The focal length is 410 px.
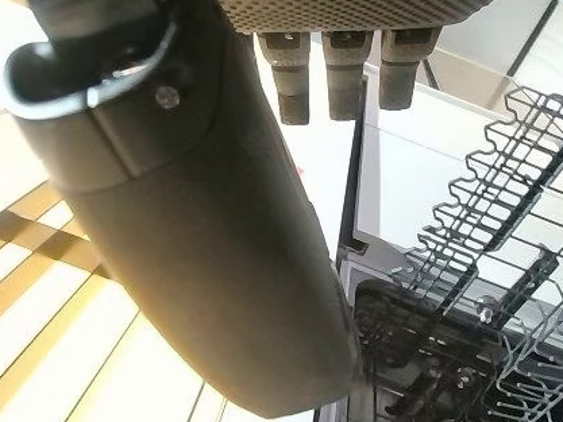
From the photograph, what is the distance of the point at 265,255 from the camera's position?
0.068m

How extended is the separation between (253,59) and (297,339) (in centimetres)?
5.2

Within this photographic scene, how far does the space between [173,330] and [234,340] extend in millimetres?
11

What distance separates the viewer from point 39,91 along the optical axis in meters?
0.058

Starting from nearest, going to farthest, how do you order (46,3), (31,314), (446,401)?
(46,3)
(446,401)
(31,314)

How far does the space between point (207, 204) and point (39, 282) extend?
111.5 cm

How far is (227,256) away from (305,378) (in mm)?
37

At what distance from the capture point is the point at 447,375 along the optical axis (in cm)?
55.0

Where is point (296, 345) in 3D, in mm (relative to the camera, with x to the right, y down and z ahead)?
(3, 26, 80)

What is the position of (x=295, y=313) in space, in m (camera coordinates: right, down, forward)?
(0.003, 0.019, 0.075)

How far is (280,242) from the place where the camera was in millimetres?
68

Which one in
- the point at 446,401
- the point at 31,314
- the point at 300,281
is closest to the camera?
the point at 300,281

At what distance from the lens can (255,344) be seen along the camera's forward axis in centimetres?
7.7

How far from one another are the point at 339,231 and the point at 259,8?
55.7 cm

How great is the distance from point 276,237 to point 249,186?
1.0 centimetres

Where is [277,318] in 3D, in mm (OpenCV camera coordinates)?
(-1, 19, 75)

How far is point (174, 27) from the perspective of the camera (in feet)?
0.174

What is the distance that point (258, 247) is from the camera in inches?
2.63

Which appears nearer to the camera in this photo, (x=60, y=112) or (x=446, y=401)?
(x=60, y=112)

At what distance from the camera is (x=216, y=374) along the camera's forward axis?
0.083 m

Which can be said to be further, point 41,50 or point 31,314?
point 31,314

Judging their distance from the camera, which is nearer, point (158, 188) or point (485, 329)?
point (158, 188)

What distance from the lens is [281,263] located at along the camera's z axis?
0.070m
